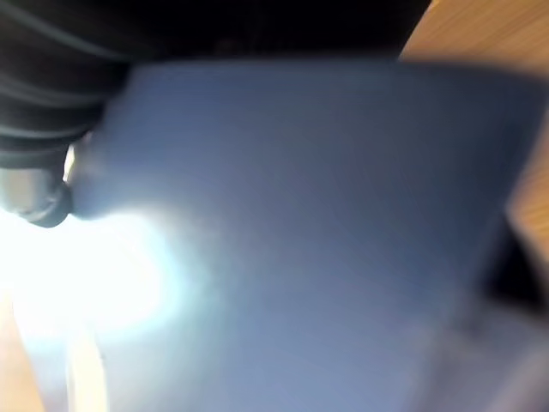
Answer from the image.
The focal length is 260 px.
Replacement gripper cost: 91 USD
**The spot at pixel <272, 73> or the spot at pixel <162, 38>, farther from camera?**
the spot at pixel <162, 38>

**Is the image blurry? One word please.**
Yes

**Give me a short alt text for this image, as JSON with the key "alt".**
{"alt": "Blurry close-up of a blue-grey surface with a bright glare and a black ribbed part"}

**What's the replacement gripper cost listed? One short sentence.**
The replacement gripper costs 91 USD.

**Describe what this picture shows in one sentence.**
A blurry close-up of a smooth blue-grey surface with a bright white glare at lower left, a dark ribbed object at upper left, and wood-toned areas on the right.

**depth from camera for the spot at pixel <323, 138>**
2.5 in

